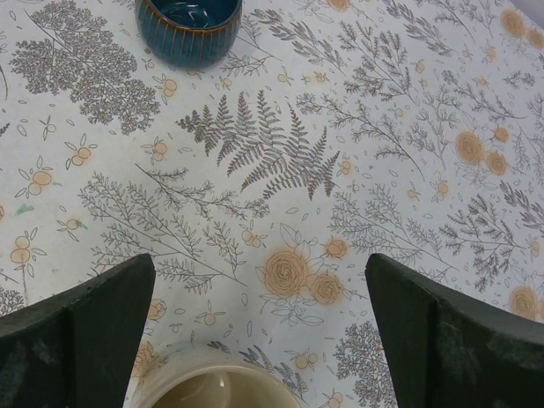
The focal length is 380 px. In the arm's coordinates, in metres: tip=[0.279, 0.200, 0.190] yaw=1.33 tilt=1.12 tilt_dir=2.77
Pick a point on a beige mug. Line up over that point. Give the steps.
Beige mug: at (215, 396)
Where the gripper would land: (204, 285)
Error right in the image ≈ 0.012 m
Error up in the image ≈ -0.088 m
Image right, in the arm's axes = (cos(yaw), sin(yaw)) = (cos(1.33), sin(1.33)) = (0.238, 0.971)
Image up, in the arm's axes = (-sin(yaw), cos(yaw)) = (-0.971, 0.238)
Move = error right × image right + error up × image up = 0.012 × (0.238, 0.971) + (-0.088) × (-0.971, 0.238) = (0.088, -0.009) m
Target = tip + move = (0.279, 0.200) + (0.088, -0.009) = (0.367, 0.191) m
Length of the move = √(0.088² + (-0.009)²) = 0.088 m
Lined up already (within 0.02 m)? 0.088 ≥ 0.02, so no
